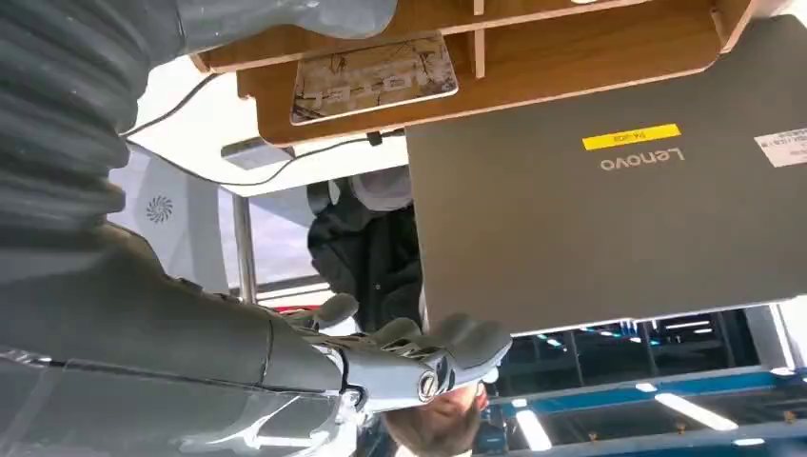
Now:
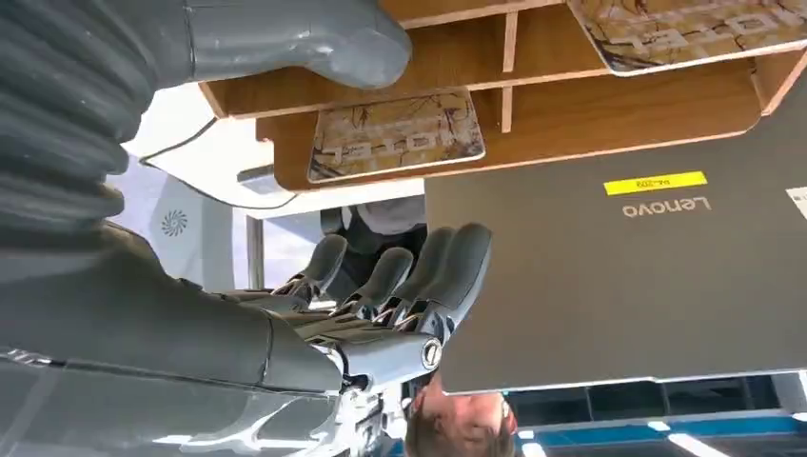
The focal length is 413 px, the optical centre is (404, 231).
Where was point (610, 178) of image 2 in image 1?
[588, 133]
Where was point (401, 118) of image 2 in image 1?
[378, 63]
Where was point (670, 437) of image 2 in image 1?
[657, 397]
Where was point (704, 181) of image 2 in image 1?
[678, 133]
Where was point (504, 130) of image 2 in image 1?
[479, 76]
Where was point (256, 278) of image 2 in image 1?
[246, 266]
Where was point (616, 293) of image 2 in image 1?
[595, 242]
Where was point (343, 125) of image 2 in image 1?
[322, 72]
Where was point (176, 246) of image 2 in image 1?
[163, 235]
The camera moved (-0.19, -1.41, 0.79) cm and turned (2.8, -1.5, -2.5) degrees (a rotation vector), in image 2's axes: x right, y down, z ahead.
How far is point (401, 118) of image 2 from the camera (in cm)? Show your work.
Same point in image 1: (378, 63)
Lens distortion: small
Without the rotation = (378, 63) rotated by (-2.8, 1.5, 2.5) degrees = (396, 86)
Parallax in y = 86 - 118 = -32 px
Pixels from centre = 86 - 231 = -145 px
Depth = (focal length * move down - pixels from centre * move ahead) / parallax = (413 * (-1.41) - (-145) * 0.79) / (-32) = (-582.33 - (-114.55)) / (-32) = -467.78 / (-32) = 14.6 cm
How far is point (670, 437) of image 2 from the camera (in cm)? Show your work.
Same point in image 1: (657, 397)
Lens distortion: small
Without the rotation = (657, 397) rotated by (-2.8, 1.5, 2.5) degrees = (670, 436)
Parallax in y = 436 - 437 = -1 px, too small to triangulate
Depth by eye ~ 464.3 cm
